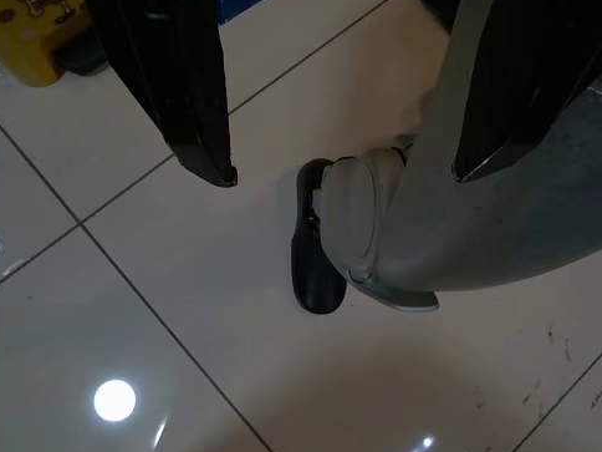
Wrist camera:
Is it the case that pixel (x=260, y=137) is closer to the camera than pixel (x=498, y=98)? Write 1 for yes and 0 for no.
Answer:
0
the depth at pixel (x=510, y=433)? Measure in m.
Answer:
0.679
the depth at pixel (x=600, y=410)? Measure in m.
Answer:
0.708
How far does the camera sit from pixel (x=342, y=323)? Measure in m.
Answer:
0.625
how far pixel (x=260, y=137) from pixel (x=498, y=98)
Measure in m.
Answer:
0.562
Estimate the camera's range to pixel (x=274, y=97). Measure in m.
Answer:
0.648
